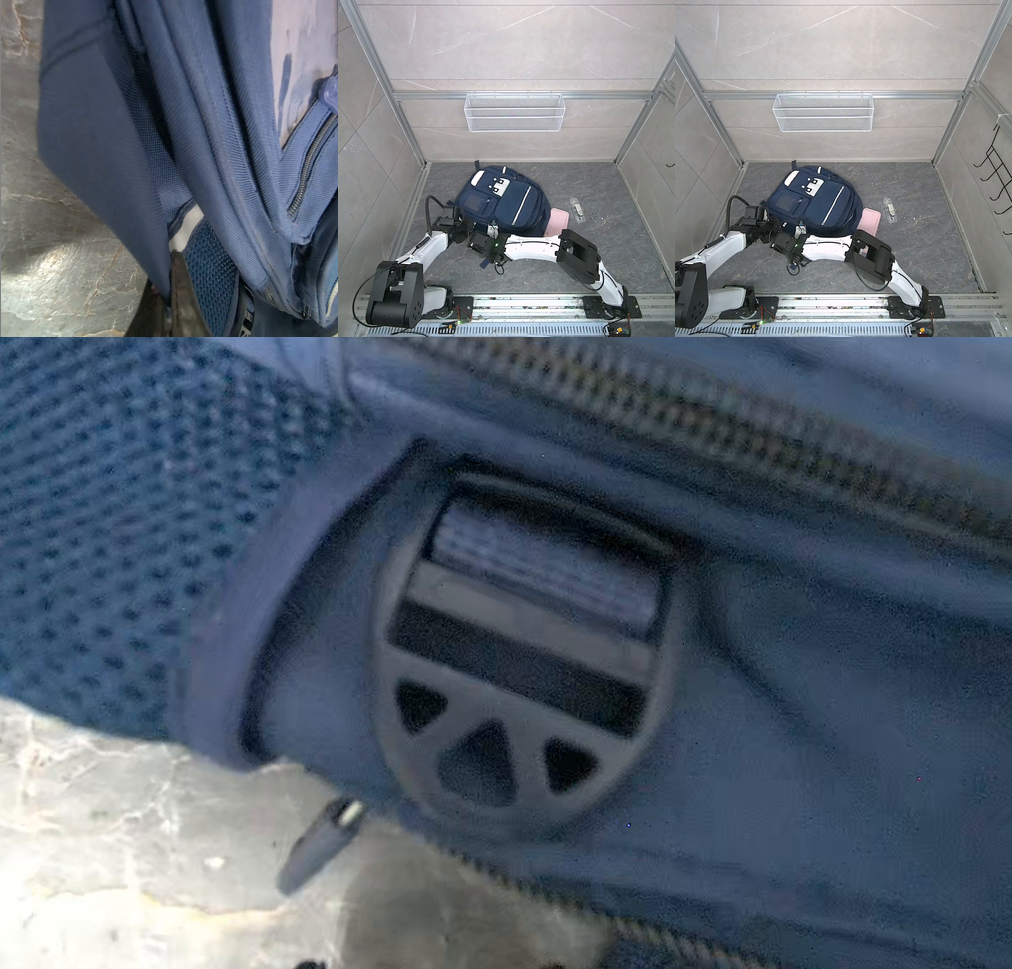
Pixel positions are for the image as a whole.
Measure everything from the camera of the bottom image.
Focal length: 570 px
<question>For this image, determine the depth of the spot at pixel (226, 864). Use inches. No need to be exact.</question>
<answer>4 inches</answer>
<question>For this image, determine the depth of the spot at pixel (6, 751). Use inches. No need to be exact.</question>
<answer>4 inches</answer>
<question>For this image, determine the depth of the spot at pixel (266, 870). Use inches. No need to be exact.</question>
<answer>4 inches</answer>
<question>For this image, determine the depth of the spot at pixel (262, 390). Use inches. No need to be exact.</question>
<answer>3 inches</answer>
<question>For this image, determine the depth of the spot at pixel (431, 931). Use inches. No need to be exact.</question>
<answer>4 inches</answer>
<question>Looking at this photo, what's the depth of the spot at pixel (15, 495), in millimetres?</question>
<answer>65 millimetres</answer>
